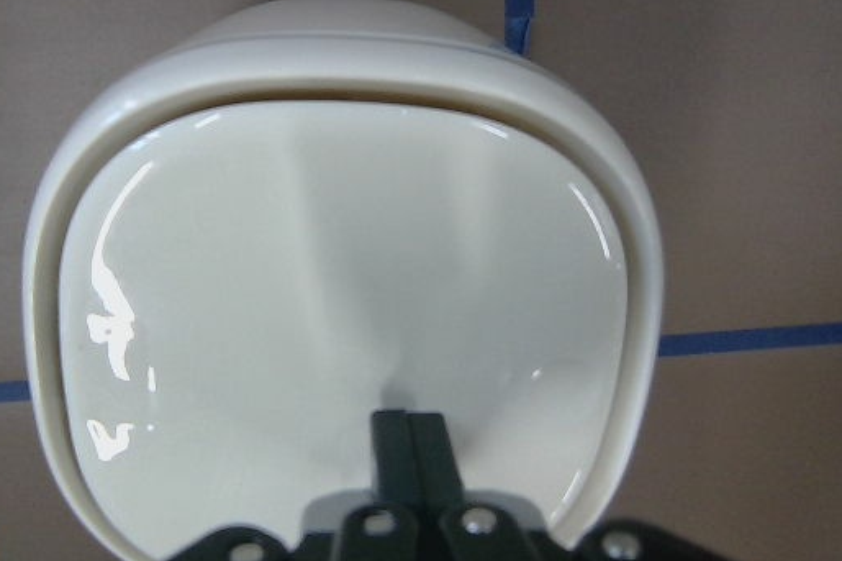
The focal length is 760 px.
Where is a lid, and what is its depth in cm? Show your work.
Position in the image: (284, 269)
Opposite edges: (57, 343), (627, 298)
Span in pixels = √((627 − 57)² + (343 − 298)²) = 572 px
Physical span ≈ 11.3 cm
Distance = focal length × physical span / span in pixels = 760 × 11.3 / 572 = 15.0 cm
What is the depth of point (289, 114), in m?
0.135
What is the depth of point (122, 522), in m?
0.164
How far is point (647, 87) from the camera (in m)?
0.271
